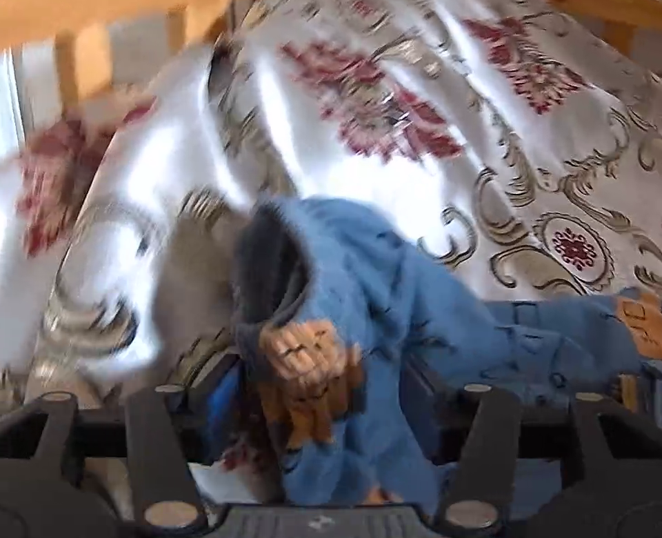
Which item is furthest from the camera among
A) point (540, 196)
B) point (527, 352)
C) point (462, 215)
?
point (540, 196)

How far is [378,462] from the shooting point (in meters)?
0.164

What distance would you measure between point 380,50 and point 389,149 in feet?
0.600

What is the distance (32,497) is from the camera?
0.057 meters

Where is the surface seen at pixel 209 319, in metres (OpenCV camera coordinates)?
(-0.045, 0.019, 0.187)

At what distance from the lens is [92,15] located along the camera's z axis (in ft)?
1.053

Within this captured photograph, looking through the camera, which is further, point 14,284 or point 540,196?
point 540,196

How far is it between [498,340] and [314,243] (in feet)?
0.346

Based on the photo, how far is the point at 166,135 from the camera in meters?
0.227

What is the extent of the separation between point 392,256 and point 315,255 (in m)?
0.039

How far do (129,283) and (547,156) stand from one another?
41.4 cm

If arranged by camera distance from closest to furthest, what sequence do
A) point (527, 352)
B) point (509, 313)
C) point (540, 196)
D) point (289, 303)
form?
point (289, 303), point (527, 352), point (509, 313), point (540, 196)

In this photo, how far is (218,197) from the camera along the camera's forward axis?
231 millimetres

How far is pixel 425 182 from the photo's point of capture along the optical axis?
1.120ft

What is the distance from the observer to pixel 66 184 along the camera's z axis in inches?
8.32

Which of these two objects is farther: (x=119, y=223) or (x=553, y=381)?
(x=553, y=381)

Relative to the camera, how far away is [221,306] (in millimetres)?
193

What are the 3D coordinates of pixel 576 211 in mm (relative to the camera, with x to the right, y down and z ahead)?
(207, -46, 393)

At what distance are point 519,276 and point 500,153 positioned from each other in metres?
0.161

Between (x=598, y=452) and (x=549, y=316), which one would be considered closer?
(x=598, y=452)

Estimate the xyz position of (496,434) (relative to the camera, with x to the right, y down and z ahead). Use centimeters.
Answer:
(2.8, 2.8, 8.1)

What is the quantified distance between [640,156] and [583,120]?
0.241ft

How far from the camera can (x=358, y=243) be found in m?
0.184
